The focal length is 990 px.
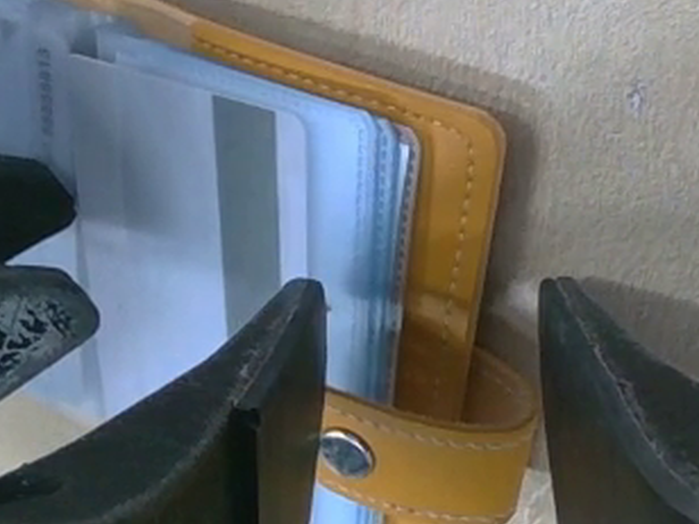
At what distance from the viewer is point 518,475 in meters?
0.16

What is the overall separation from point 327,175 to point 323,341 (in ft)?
0.10

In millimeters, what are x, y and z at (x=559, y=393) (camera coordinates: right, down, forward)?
(26, 16, 121)

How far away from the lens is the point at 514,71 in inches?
5.46

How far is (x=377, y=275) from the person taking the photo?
156 millimetres

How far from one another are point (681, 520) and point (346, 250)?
10.0 centimetres

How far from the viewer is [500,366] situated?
0.523 ft

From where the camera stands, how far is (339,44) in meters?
0.15

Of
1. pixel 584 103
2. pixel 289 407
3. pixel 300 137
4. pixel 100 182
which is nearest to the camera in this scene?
pixel 289 407

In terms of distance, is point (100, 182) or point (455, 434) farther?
point (100, 182)

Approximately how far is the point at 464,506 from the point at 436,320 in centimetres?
3.0

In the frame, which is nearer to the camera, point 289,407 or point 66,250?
point 289,407

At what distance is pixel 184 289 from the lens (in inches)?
7.30

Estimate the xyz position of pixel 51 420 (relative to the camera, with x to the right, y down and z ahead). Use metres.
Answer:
(-0.072, 0.038, 0.250)

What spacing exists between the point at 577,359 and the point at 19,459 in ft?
0.65

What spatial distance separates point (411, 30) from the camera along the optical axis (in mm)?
146

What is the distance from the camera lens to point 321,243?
160 millimetres

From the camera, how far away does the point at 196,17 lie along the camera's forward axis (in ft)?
0.54

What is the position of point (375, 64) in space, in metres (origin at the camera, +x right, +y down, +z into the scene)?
(0.004, -0.031, 0.152)

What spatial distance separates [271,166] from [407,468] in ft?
0.17

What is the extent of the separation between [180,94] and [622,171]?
0.07 metres

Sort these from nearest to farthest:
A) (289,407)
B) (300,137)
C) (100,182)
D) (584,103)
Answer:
(289,407)
(584,103)
(300,137)
(100,182)
